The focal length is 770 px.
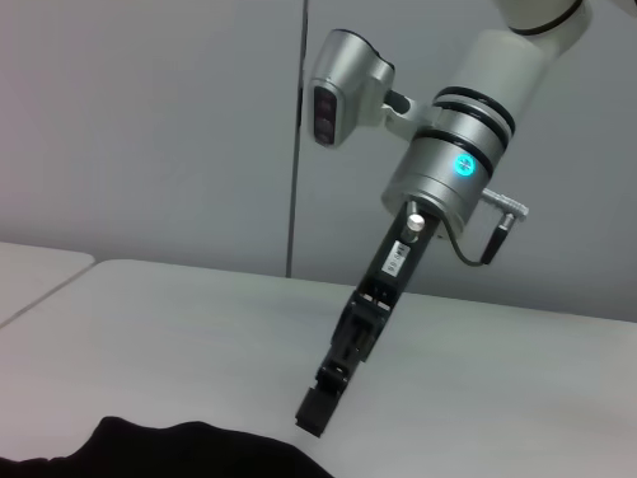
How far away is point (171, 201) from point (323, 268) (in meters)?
0.18

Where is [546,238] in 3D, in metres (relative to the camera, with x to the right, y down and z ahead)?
(0.228, -0.001, 0.785)

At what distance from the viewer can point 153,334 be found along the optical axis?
2.129 ft

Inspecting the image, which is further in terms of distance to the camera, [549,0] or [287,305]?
[287,305]

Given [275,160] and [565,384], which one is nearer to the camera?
[565,384]

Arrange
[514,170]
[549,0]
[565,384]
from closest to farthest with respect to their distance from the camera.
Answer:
1. [549,0]
2. [565,384]
3. [514,170]

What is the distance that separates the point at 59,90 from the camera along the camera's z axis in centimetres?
80.1

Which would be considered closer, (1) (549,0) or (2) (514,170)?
(1) (549,0)

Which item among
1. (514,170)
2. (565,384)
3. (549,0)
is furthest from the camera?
(514,170)

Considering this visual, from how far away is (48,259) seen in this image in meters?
0.81

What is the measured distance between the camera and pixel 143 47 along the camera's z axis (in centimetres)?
77.8

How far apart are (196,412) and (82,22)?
0.45 meters

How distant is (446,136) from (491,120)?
3.0 cm

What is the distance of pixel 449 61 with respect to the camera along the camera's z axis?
2.449 ft

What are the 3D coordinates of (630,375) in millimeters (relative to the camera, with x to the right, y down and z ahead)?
(253, 111, 642)

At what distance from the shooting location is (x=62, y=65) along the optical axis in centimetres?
79.3

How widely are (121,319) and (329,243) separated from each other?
9.59 inches

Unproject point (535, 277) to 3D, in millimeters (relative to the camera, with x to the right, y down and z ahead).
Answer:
(222, 39, 798)

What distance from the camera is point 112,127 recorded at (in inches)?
31.79

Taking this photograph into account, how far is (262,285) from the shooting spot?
781 millimetres

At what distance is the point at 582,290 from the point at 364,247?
0.23m

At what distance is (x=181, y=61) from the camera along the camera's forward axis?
0.78m

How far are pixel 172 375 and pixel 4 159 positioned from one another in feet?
1.27
